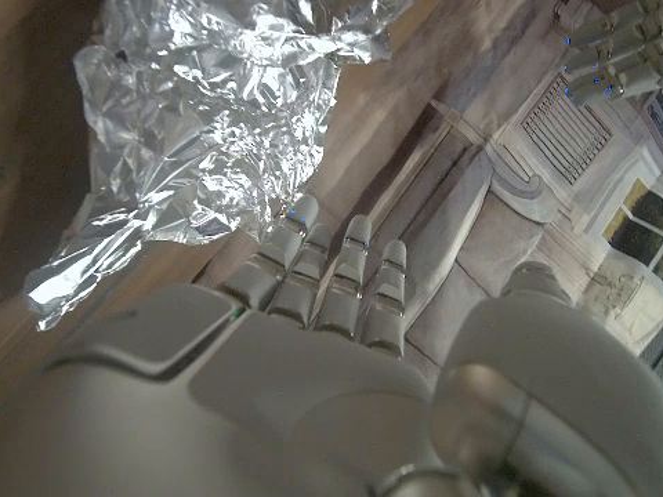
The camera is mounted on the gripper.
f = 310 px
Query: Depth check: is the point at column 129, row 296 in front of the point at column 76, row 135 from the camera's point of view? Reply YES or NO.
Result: NO
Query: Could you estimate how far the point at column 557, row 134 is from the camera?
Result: approximately 64.8cm
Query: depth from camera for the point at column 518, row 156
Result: approximately 64.5cm
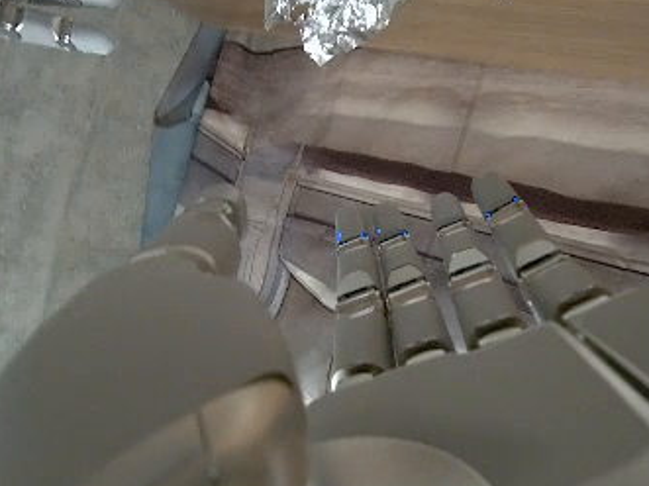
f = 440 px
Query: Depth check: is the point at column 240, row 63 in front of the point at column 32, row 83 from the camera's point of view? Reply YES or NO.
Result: NO
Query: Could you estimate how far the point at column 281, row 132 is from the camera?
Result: approximately 84.7cm
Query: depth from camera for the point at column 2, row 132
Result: approximately 79.1cm
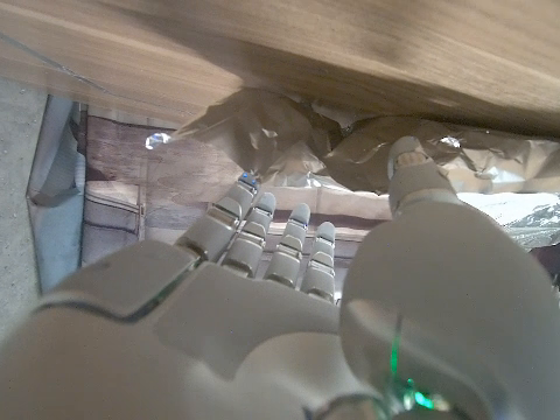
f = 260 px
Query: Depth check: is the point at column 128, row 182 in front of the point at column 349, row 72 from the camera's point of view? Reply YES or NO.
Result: NO
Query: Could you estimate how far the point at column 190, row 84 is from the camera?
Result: approximately 26.6cm
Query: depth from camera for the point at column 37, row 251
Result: approximately 63.4cm
